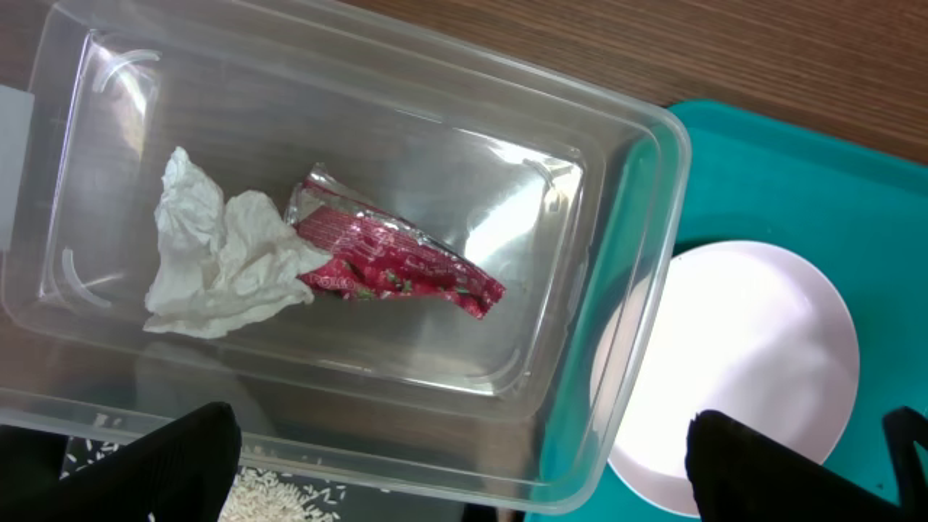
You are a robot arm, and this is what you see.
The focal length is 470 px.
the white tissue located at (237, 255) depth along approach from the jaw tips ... 0.144 metres
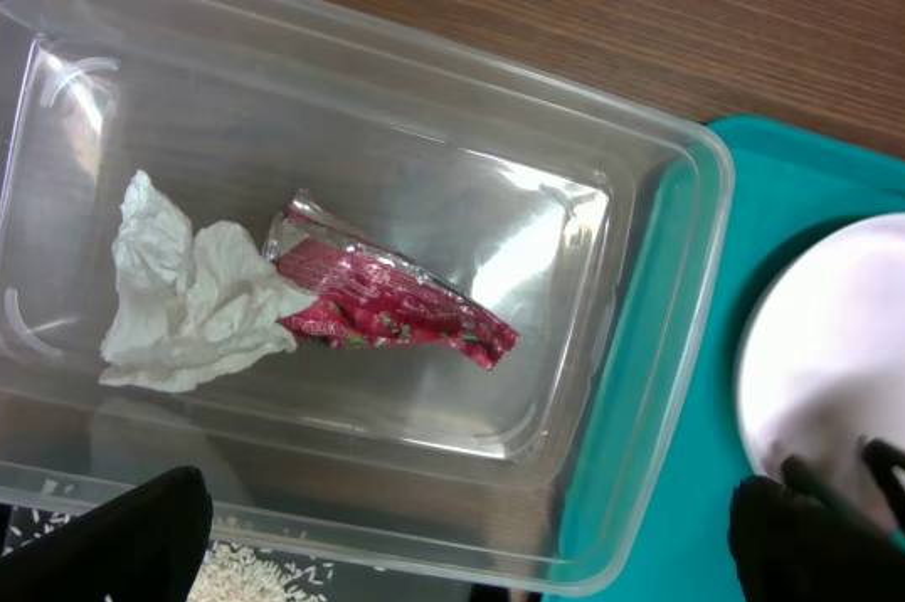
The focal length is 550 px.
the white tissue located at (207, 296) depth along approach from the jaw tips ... 0.144 metres
